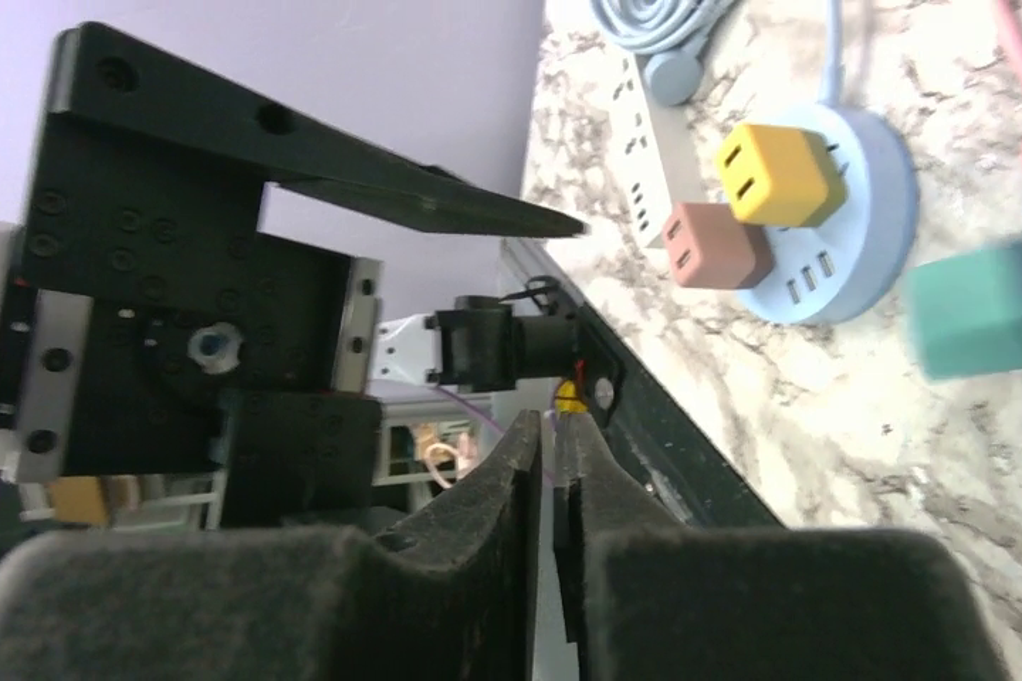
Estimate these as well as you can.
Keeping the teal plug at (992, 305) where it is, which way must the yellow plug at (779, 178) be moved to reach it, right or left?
right

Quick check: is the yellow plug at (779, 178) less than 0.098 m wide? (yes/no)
Yes

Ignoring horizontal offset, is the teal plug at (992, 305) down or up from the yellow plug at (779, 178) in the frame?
down

